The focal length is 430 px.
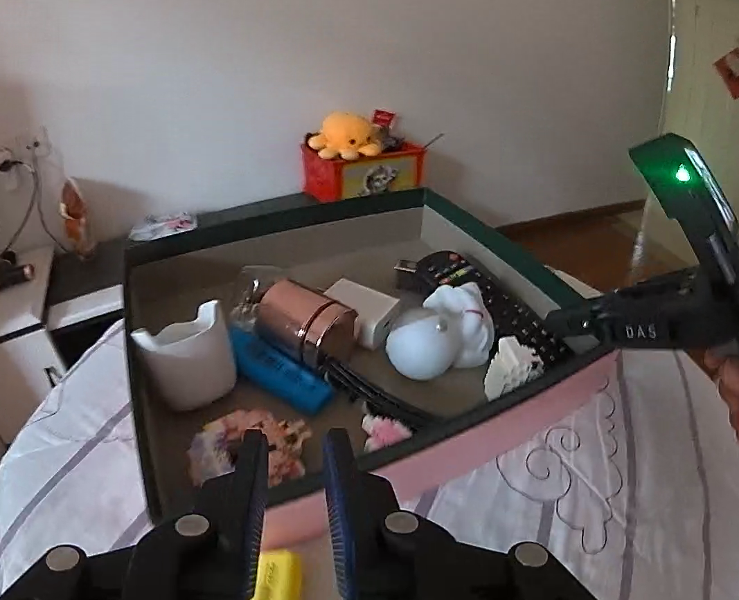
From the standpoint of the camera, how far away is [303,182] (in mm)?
1329

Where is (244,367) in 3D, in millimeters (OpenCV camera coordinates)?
(-76, 41, 251)

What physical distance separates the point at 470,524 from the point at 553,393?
0.083 meters

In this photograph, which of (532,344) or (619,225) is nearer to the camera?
(532,344)

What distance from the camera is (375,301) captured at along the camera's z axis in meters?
0.297

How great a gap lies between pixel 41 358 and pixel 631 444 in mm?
1051

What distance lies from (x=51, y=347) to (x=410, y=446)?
0.925m

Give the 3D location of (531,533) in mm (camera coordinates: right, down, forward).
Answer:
(91, 118, 188)

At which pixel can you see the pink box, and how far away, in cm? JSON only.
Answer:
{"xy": [474, 452], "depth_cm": 20.7}

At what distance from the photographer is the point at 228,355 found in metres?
0.236

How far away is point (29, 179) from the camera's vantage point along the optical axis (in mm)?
837

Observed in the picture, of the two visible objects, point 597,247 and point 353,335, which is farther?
point 597,247

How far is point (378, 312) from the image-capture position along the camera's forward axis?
28.7 cm

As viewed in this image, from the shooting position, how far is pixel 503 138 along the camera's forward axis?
5.543 feet

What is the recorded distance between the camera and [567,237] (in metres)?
2.180

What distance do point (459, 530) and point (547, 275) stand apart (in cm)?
18.4

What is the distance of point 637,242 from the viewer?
2299mm

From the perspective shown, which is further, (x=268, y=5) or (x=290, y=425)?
(x=268, y=5)

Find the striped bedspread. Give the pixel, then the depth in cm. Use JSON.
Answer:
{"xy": [613, 535], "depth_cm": 18.4}

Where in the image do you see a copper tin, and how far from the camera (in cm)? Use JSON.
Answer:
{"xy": [305, 320], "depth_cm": 25.0}

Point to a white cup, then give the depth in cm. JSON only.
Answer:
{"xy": [187, 362], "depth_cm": 21.5}
